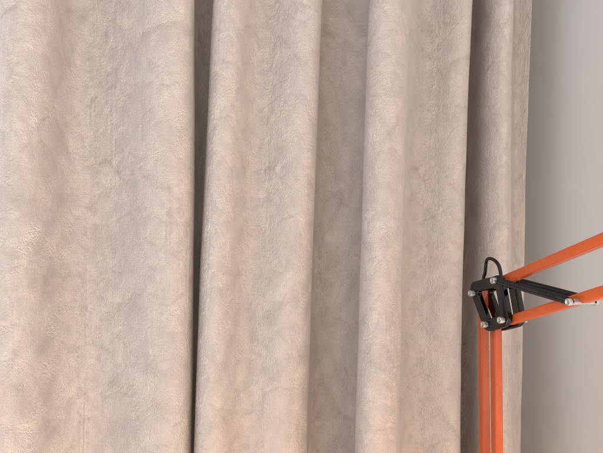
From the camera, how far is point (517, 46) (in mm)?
669

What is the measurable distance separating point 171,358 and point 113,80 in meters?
0.31

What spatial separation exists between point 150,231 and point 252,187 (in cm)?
13

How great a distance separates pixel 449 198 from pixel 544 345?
10.0 inches

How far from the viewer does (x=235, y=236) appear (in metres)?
0.60

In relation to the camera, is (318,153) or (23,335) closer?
(23,335)

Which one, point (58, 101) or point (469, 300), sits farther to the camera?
point (469, 300)

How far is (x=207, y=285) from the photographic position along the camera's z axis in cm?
58

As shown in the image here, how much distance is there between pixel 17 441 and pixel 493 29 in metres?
0.71

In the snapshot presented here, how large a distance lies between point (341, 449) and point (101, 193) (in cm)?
44

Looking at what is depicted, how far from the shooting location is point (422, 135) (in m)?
0.67

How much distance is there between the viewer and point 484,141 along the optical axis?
0.67 meters

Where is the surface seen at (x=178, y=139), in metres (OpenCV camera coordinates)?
(-0.13, -0.09, 0.56)

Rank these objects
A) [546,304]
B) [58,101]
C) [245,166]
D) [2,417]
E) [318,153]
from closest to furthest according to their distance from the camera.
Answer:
[546,304]
[2,417]
[58,101]
[245,166]
[318,153]

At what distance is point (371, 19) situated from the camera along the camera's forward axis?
0.60 meters

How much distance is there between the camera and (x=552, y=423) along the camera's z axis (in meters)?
0.69

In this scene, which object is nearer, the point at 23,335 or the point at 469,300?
the point at 23,335

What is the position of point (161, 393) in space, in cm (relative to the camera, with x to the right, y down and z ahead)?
(-15, 18, 57)

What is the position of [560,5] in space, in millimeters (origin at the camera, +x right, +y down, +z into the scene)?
(346, -293, 697)

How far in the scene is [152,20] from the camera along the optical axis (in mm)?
561

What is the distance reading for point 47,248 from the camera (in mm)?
540

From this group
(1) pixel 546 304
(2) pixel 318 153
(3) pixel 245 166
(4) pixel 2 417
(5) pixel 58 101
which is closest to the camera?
(1) pixel 546 304

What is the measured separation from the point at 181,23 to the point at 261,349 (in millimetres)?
376
